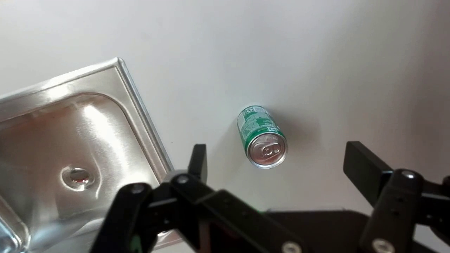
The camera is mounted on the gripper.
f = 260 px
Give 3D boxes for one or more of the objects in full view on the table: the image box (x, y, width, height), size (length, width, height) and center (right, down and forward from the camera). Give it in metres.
1. green soda can: [237, 105, 51, 64]; [0.059, 0.053, 0.101]; [0.050, 0.008, 0.380] m

